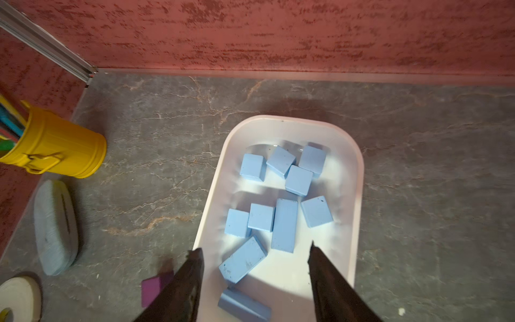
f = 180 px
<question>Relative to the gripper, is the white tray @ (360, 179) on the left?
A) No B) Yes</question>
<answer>A) No</answer>
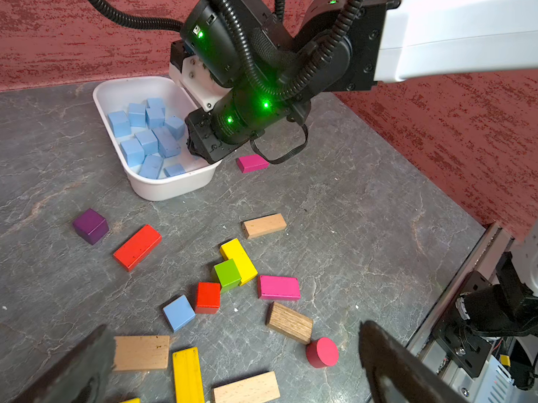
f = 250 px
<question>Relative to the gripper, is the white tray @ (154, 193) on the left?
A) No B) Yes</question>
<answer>B) Yes</answer>
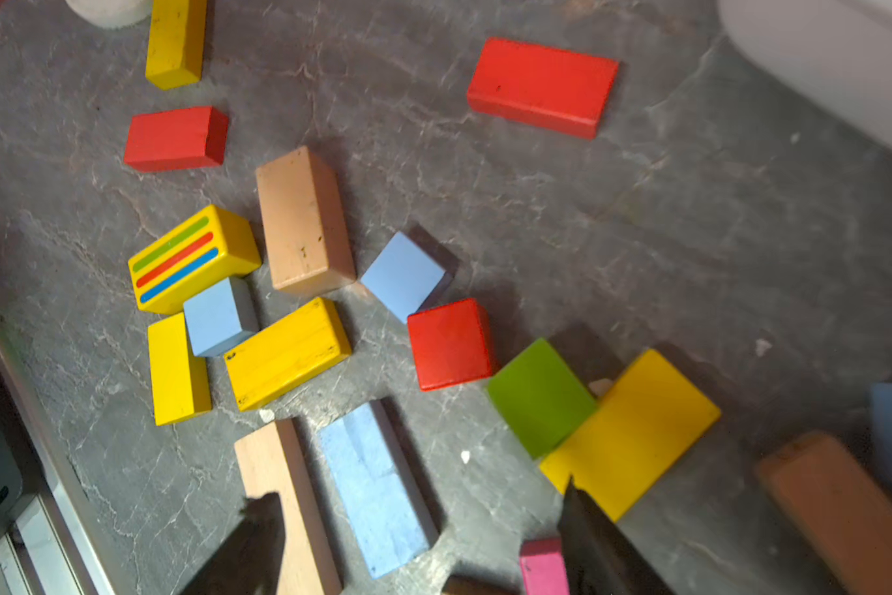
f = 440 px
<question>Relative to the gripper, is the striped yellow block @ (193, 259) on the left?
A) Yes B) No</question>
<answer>A) Yes</answer>
